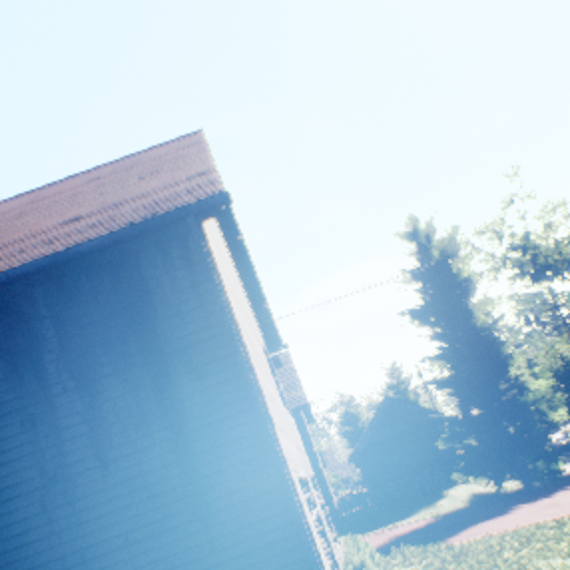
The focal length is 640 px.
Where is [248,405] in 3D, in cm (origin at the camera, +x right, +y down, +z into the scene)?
(-51, 175, 893)

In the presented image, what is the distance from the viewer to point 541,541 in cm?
1500

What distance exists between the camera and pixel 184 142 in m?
15.3

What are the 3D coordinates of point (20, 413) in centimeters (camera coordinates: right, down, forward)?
(-376, 189, 916)

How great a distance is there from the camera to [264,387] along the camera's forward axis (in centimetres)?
992

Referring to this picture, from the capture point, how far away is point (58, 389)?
9.22 m

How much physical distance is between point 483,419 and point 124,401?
24.1m

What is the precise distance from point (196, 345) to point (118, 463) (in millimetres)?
1972

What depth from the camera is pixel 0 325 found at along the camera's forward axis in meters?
9.58

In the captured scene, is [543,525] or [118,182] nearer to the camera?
[118,182]

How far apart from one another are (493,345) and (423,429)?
8.41 meters

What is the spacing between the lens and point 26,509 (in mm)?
8748

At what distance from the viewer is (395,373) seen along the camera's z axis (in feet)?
207

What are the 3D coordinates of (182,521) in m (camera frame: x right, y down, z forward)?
(-1.40, 3.28, 8.53)

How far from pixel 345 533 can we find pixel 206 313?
2523cm

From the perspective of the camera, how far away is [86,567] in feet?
27.7

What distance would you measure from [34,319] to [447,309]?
78.3 ft

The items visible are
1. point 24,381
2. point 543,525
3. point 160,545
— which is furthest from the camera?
point 543,525

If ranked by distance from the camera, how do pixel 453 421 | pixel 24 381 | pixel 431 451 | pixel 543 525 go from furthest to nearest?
pixel 431 451 > pixel 453 421 > pixel 543 525 > pixel 24 381

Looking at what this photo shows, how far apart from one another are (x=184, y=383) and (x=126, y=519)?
2022 mm

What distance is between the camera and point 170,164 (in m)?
13.2

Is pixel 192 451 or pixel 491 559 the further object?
pixel 491 559

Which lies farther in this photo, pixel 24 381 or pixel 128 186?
pixel 128 186
